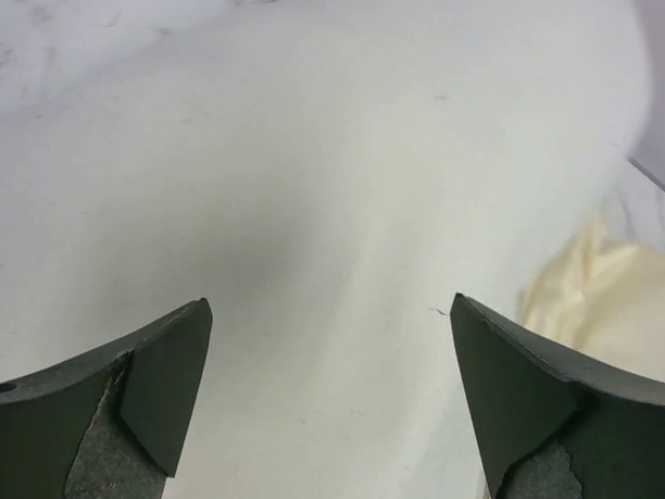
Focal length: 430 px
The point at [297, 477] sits 35 cm from the camera.
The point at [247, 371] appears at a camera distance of 34 cm.
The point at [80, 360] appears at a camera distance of 9 cm.
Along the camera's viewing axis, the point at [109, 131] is 32 cm out.
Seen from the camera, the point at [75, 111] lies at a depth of 31 cm.
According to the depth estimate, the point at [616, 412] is 6 cm from the camera.
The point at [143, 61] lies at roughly 34 cm from the camera.
